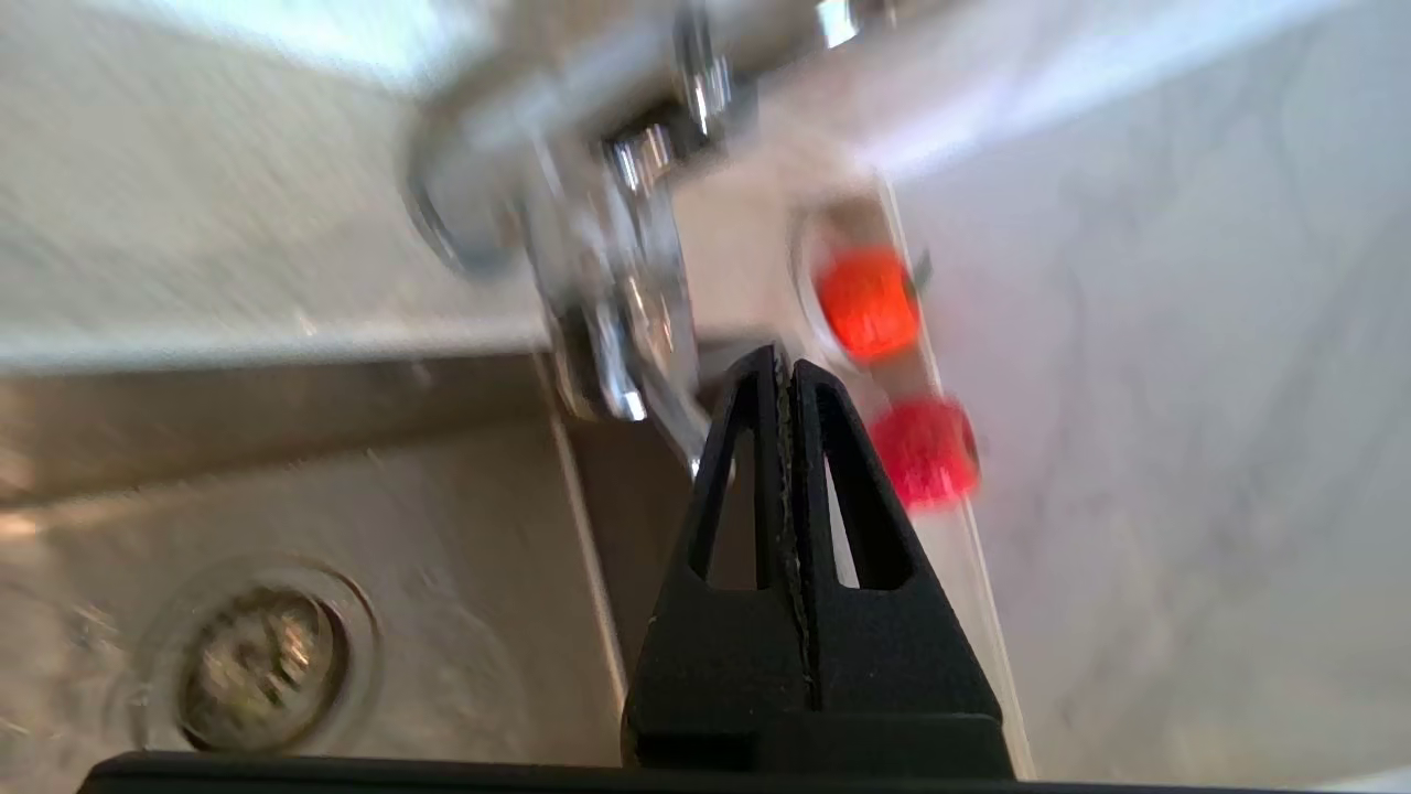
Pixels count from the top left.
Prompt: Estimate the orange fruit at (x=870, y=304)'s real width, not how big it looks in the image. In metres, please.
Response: 0.060 m

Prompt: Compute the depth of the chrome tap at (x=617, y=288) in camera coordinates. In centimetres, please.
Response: 22.1 cm

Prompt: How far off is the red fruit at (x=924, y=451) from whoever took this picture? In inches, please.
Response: 18.5 in

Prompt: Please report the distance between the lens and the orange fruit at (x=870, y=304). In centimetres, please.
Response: 47.8 cm

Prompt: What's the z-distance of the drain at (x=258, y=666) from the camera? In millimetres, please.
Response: 371 mm

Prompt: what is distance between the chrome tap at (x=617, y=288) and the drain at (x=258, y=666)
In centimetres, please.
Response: 30.5 cm

